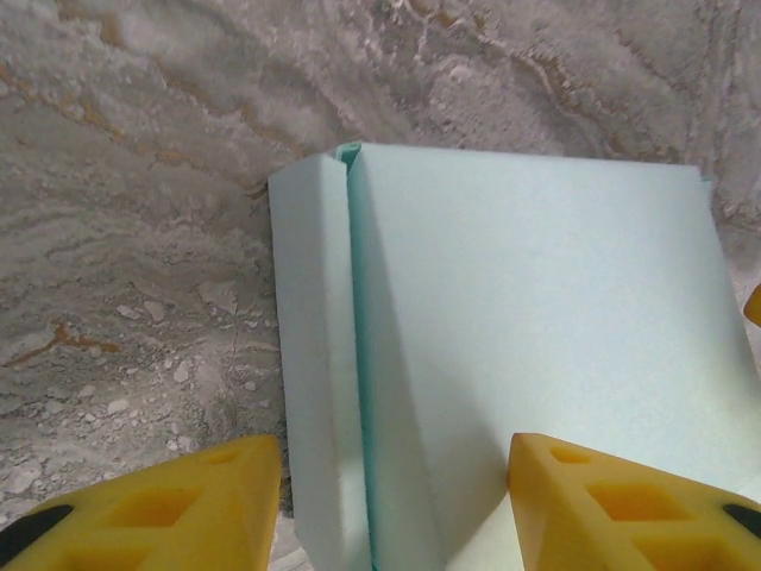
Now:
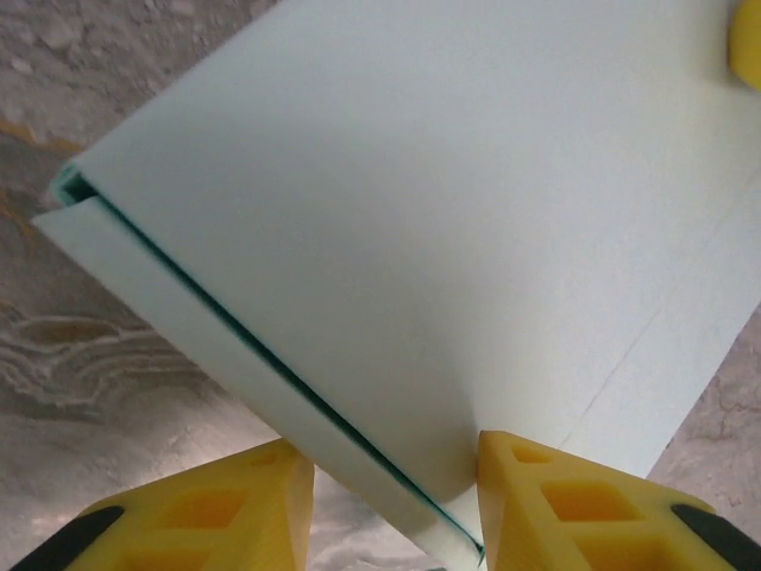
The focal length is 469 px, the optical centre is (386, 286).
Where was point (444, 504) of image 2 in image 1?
out of view
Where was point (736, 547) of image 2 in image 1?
on the gripper
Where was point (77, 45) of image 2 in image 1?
[39, 480]
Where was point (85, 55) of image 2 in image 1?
[47, 484]
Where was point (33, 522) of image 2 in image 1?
out of view
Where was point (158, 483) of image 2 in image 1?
on the gripper
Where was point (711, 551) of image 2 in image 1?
on the gripper
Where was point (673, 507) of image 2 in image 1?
on the gripper
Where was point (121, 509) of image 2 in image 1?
on the gripper
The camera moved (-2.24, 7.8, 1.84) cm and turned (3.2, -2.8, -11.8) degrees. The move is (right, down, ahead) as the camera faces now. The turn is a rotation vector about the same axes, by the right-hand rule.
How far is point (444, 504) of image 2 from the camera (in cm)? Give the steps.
Match in image 1: out of view, so can't triangulate
Depth by eye ≈ 8.9 cm
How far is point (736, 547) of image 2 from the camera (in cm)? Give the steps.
Match in image 1: it moves with the camera, so can't triangulate
Depth by eye ≈ 5.4 cm
